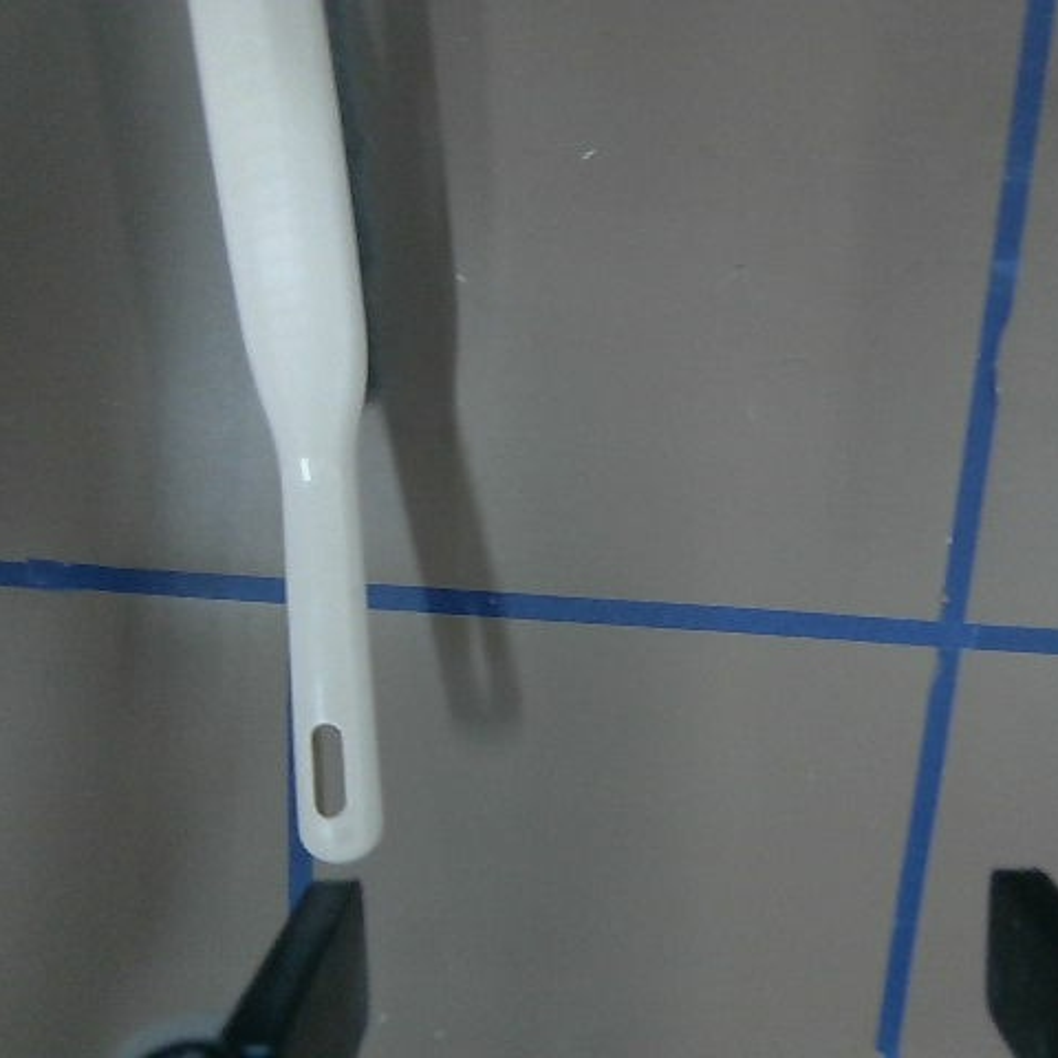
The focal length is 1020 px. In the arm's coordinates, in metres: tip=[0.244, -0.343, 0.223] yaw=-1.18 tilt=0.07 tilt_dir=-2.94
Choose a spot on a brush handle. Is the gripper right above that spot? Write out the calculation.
Brush handle: pixel (263, 49)
Where the gripper would land: (639, 587)
Gap right in the image ≈ -0.107 m
Gap up in the image ≈ 0.174 m
Image right, in the arm's axes = (cos(yaw), sin(yaw)) = (cos(-1.18), sin(-1.18)) = (0.381, -0.925)
Image up, in the arm's axes = (-sin(yaw), cos(yaw)) = (0.925, 0.381)
Move = gap right × image right + gap up × image up = -0.107 × (0.381, -0.925) + 0.174 × (0.925, 0.381) = (0.120, 0.165) m
New position = tip + move = (0.244, -0.343) + (0.120, 0.165) = (0.364, -0.178) m
Length of the move = √(0.120² + 0.165²) = 0.204 m
Lined up (within 0.02 m)? 0.204 ≥ 0.02, so no
